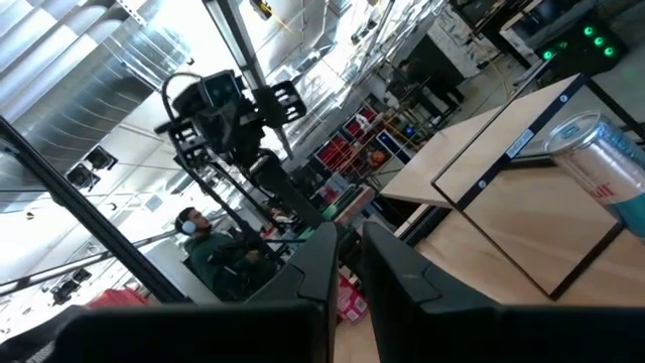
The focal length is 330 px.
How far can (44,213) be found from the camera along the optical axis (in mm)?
3107

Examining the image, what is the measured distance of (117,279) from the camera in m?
4.115

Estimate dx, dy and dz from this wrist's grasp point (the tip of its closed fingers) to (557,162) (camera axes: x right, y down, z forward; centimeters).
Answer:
(21.1, -3.6, 19.5)

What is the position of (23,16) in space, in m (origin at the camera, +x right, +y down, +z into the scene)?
(-1.576, -0.870, 1.726)

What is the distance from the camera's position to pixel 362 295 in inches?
27.11

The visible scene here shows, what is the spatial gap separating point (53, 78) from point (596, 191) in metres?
2.675

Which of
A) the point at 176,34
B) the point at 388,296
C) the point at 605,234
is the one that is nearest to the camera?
the point at 388,296

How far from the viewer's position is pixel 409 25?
416.8 cm

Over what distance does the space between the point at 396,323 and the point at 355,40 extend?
464.4 centimetres

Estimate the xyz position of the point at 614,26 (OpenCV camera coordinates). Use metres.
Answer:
(2.775, -1.462, 3.084)

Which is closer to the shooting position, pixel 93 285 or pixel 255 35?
pixel 255 35

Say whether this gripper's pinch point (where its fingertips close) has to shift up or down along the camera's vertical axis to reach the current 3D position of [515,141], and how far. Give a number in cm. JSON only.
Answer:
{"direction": "up", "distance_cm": 6.1}

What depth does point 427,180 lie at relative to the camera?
49.4 centimetres

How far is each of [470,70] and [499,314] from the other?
184.98 inches

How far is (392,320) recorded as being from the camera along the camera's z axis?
0.256ft

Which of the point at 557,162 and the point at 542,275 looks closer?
the point at 557,162

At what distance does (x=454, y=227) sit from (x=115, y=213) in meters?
4.063

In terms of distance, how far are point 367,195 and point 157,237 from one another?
10.391 feet

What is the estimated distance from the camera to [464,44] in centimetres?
405.7

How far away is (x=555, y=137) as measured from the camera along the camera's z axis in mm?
311

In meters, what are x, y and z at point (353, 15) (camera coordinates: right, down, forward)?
(0.414, -2.150, 4.242)

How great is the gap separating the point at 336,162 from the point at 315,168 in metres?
0.271

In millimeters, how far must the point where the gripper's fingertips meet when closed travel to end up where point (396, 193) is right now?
500

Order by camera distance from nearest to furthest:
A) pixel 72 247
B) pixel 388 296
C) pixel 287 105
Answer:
pixel 388 296 < pixel 287 105 < pixel 72 247

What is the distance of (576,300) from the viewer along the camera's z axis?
0.323 metres

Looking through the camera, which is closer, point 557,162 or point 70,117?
point 557,162

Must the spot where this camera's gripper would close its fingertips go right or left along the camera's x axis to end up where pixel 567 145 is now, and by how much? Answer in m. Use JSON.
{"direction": "right", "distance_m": 0.206}
